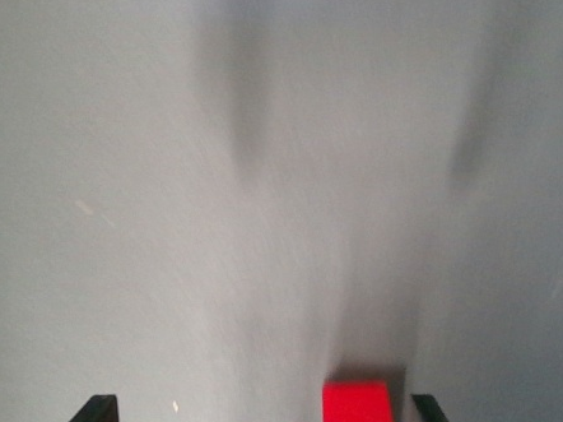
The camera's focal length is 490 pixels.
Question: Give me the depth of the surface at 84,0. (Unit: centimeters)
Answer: Close to 19.8 centimeters.

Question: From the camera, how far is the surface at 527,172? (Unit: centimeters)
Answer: 21.3 centimeters from the camera.

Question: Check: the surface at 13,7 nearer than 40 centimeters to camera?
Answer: yes

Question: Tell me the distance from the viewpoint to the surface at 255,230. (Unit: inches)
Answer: 9.2 inches.

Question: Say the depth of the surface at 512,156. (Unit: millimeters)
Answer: The camera is 210 millimeters from the surface at 512,156.

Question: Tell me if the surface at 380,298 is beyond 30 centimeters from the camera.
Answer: no

